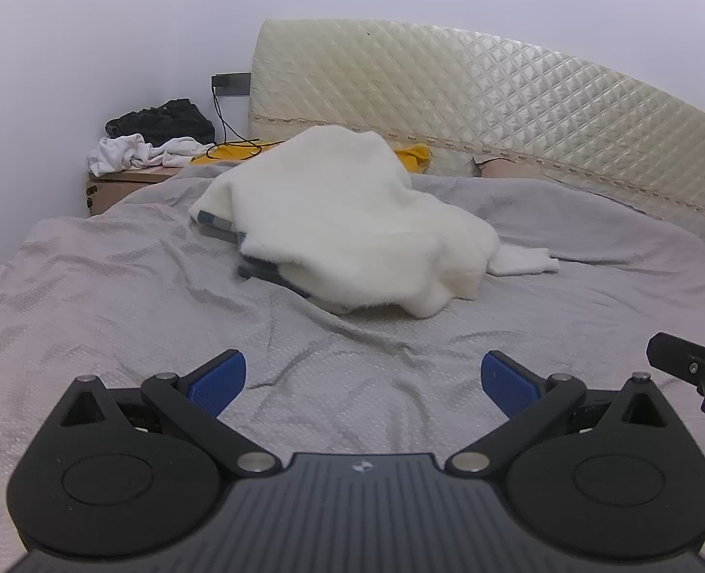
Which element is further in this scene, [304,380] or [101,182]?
[101,182]

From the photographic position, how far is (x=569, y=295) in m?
0.527

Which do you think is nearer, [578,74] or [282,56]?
[578,74]

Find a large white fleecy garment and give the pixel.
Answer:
(360, 226)

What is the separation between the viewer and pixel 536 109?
90.3 centimetres

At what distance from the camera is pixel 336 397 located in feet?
1.095

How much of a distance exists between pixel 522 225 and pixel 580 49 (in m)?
0.745

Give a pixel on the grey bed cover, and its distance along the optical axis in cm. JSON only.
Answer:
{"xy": [121, 304], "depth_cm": 41.6}

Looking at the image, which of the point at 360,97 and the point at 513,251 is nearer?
the point at 513,251

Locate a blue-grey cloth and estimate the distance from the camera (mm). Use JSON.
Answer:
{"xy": [229, 223], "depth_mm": 601}

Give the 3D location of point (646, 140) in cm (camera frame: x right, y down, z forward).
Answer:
(94.2, -45.7, 80.6)

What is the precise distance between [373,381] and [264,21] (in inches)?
54.42

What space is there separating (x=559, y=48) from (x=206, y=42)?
1.366 m

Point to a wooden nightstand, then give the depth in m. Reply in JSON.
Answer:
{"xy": [121, 182], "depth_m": 0.986}

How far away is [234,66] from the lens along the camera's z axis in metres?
1.201

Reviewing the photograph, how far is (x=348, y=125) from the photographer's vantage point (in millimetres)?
1081

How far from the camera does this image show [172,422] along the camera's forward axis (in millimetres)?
72

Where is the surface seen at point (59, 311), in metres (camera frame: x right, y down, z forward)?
(-0.408, 0.041, 0.382)

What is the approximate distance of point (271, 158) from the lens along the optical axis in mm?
701

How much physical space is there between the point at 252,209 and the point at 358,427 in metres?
0.406

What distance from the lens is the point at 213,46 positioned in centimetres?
118.9
